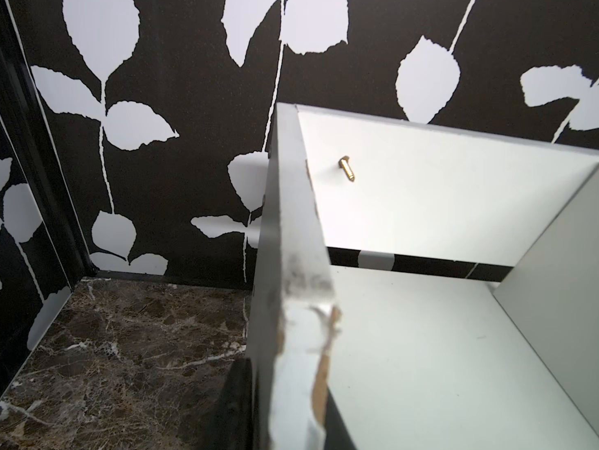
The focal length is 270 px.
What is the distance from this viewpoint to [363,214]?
7.01 inches

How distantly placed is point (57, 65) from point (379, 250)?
396 millimetres

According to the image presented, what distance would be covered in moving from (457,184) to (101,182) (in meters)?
0.439

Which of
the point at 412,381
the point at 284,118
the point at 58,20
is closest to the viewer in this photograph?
the point at 284,118

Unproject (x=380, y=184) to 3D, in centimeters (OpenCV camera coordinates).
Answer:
(4.7, -2.3, 16.7)

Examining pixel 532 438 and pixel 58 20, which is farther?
pixel 58 20

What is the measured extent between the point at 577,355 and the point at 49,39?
0.519m

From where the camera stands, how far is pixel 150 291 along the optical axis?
45.2cm

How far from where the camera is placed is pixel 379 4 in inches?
11.55

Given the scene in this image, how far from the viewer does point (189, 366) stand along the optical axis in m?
0.380

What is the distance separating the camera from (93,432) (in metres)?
0.305

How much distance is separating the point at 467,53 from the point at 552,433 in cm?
34.4

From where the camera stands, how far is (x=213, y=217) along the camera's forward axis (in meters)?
0.435

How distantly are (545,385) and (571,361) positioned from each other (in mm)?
19

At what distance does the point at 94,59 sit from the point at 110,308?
332 millimetres

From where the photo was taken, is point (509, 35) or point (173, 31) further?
point (509, 35)

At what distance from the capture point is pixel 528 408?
16.8 centimetres

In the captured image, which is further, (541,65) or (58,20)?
(541,65)

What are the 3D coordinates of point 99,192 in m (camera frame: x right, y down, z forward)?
(-0.302, -0.046, 0.388)

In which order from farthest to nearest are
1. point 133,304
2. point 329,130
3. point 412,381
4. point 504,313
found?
point 133,304
point 504,313
point 412,381
point 329,130

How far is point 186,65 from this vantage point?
1.002 feet

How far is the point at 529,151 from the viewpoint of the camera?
0.163 metres

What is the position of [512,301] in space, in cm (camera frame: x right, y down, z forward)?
(15.5, 5.2, 21.9)
